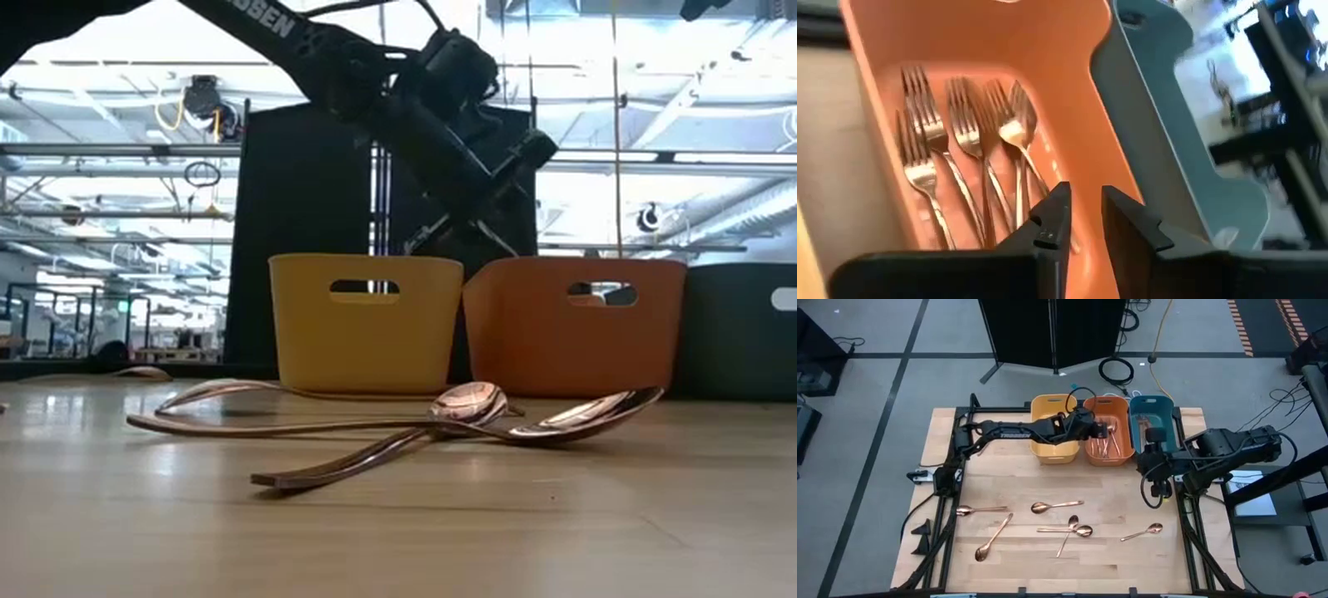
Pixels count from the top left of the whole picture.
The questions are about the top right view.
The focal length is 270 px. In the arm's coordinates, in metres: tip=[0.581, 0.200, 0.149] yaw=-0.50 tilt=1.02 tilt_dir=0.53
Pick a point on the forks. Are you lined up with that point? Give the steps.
Forks: at (967, 142)
Where the gripper would land if lowered straight down: (966, 239)
Offset right in the image ≈ -0.015 m
Offset up in the image ≈ 0.073 m
Image right, in the arm's axes = (cos(yaw), sin(yaw)) = (cos(-0.50), sin(-0.50)) = (0.878, -0.479)
Image up, in the arm's axes = (-sin(yaw), cos(yaw)) = (0.479, 0.878)
Move = offset right × image right + offset up × image up = -0.015 × (0.878, -0.479) + 0.073 × (0.479, 0.878) = (0.022, 0.071) m
New position = tip + move = (0.581, 0.200) + (0.022, 0.071) = (0.603, 0.271) m
Distance to move = √(0.022² + 0.071²) = 0.074 m
Lined up (within 0.02 m)? 0.074 ≥ 0.02, so no
